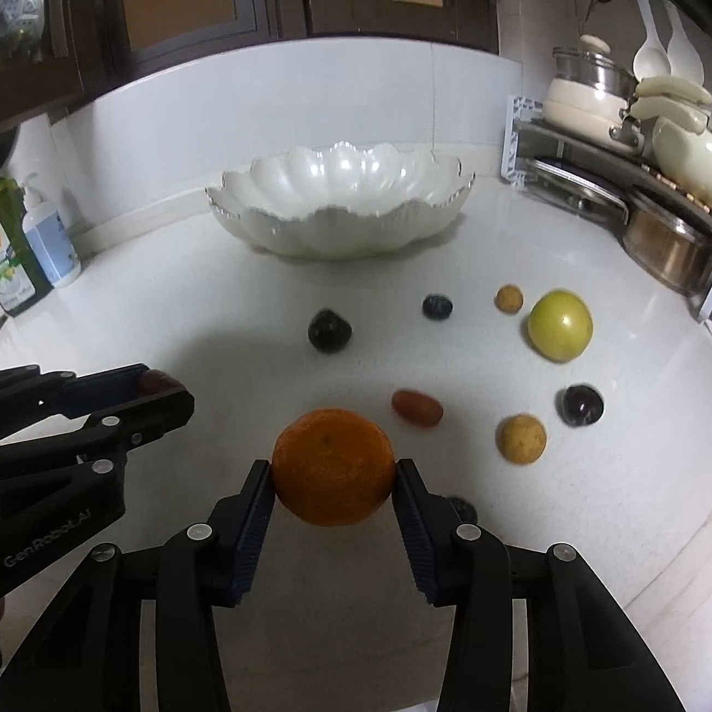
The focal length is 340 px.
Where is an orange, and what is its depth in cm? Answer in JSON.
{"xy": [332, 466], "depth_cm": 10.4}
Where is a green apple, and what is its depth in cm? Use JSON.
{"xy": [560, 325], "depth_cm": 17.7}
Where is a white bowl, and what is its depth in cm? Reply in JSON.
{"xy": [339, 214], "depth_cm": 22.3}
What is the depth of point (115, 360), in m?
0.244
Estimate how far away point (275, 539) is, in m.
0.147
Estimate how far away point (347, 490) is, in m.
0.102
